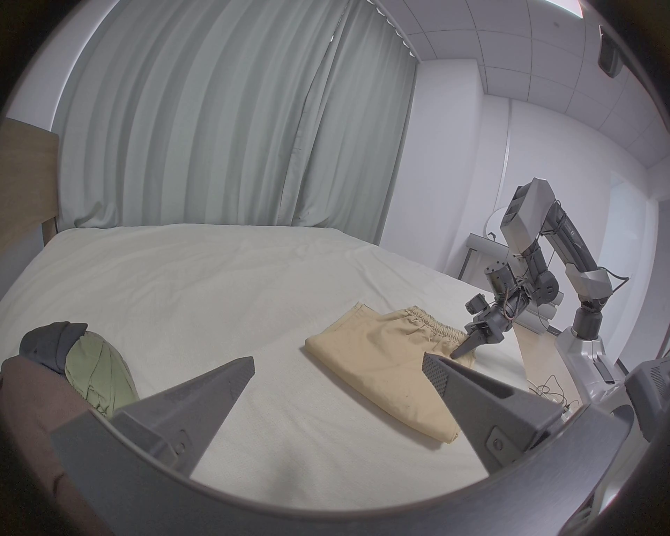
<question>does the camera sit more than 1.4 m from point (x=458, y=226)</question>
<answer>Yep.</answer>
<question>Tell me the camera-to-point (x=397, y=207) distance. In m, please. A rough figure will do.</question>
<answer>2.0</answer>
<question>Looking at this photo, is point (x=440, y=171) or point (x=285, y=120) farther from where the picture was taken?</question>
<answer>point (x=440, y=171)</answer>
